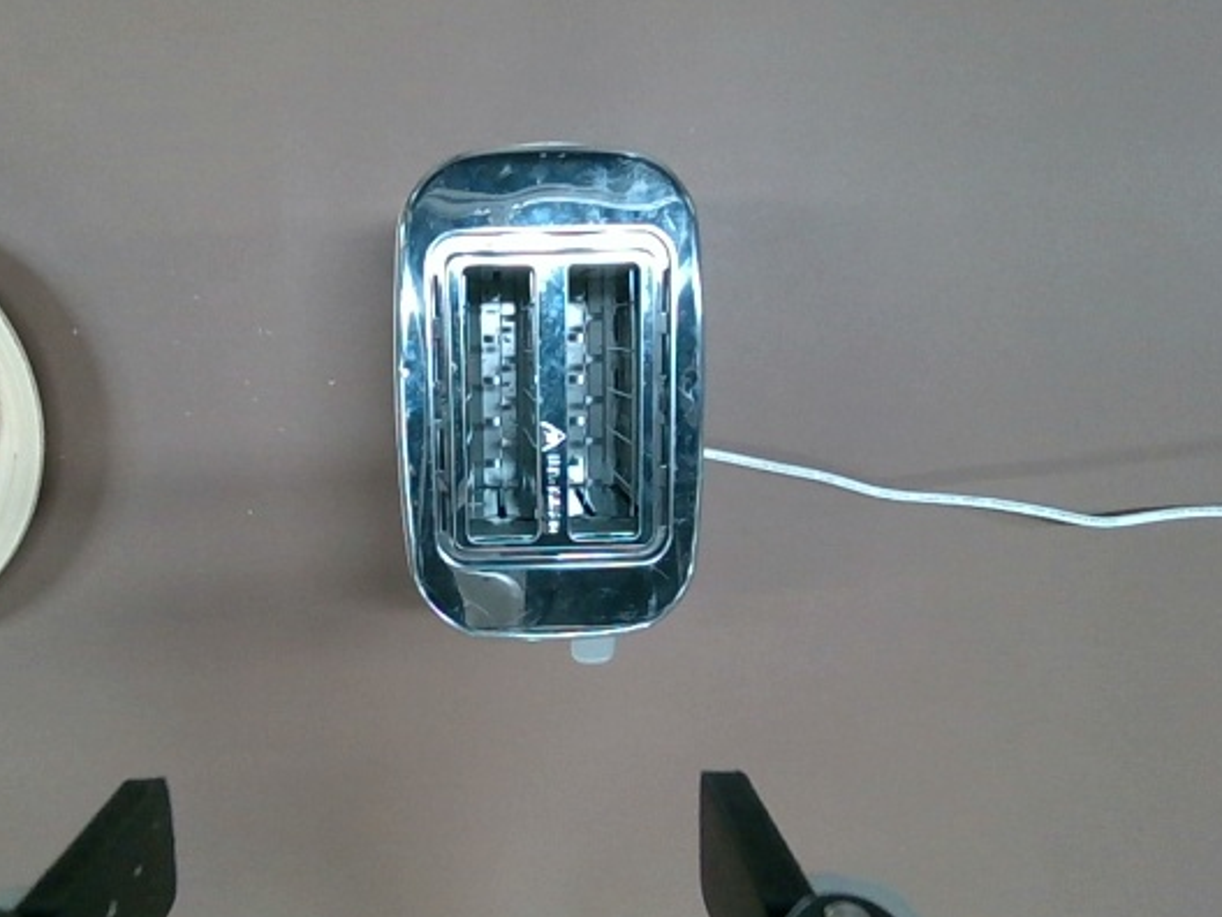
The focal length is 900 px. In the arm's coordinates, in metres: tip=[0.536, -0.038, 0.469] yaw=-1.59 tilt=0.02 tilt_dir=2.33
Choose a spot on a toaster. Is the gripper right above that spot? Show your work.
Toaster: at (551, 385)
Where the gripper would land: (477, 505)
Gap right in the image ≈ 0.039 m
Gap up in the image ≈ 0.061 m
Image right, in the arm's axes = (cos(yaw), sin(yaw)) = (cos(-1.59), sin(-1.59)) = (-0.019, -1.000)
Image up, in the arm's axes = (-sin(yaw), cos(yaw)) = (1.000, -0.019)
Move = gap right * image right + gap up * image up = 0.039 * (-0.019, -1.000) + 0.061 * (1.000, -0.019) = (0.060, -0.040) m
Goal = tip + move = (0.536, -0.038) + (0.060, -0.040) = (0.596, -0.078) m
Distance to move = sqrt(0.060^2 + (-0.040)^2) = 0.072 m
Lined up (within 0.02 m)? 0.072 >= 0.02, so no
